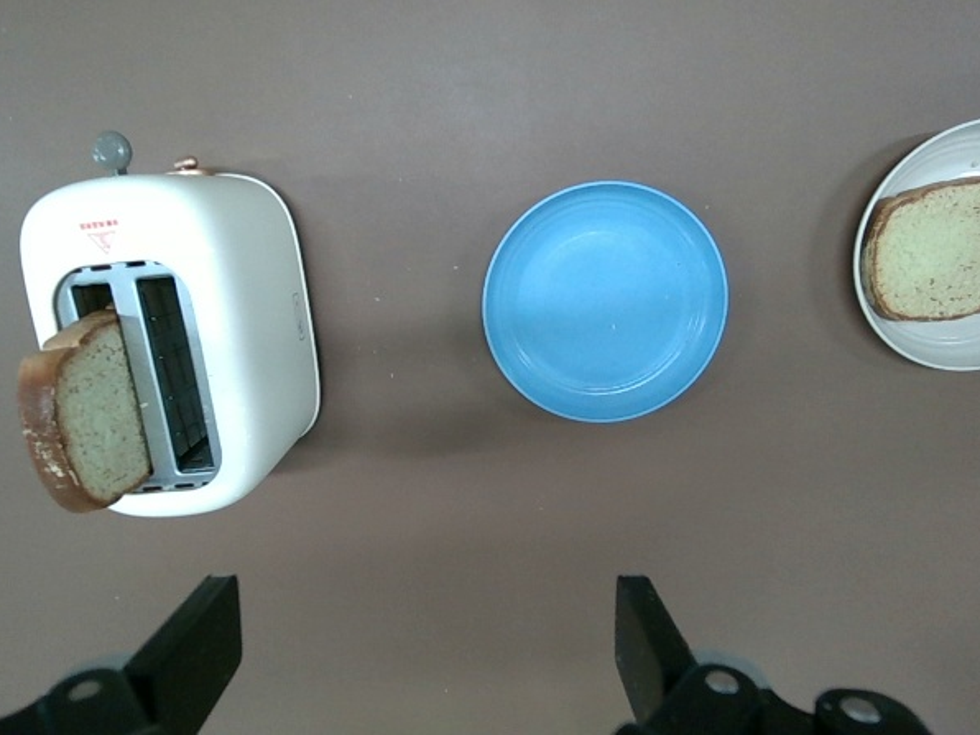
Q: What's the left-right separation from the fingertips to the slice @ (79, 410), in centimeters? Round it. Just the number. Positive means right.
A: -21
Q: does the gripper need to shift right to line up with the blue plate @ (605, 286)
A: yes
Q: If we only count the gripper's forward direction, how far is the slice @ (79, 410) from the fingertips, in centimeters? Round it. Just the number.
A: 19
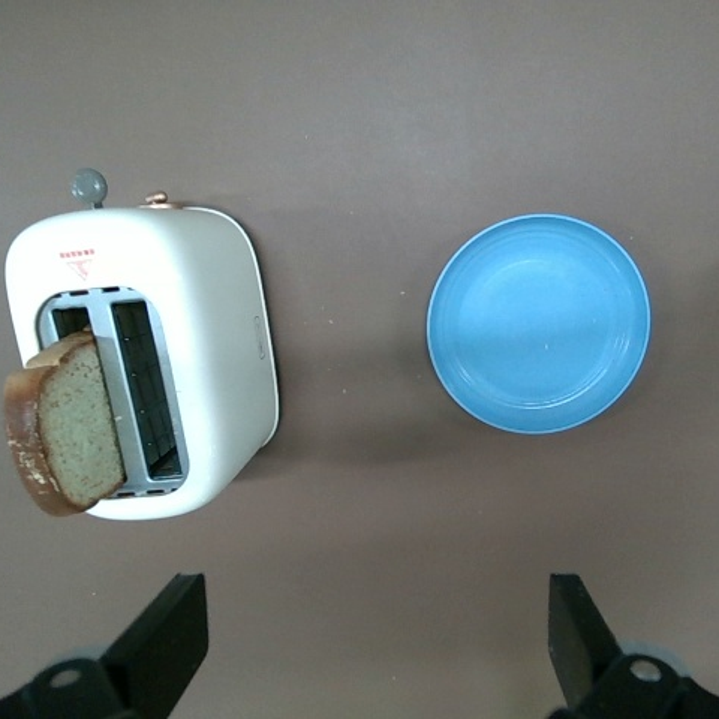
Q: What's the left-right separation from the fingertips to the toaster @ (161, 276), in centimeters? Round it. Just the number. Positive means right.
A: -16
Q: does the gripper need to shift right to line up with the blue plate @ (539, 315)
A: yes
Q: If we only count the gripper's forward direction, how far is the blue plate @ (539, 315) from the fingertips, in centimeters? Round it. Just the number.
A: 38
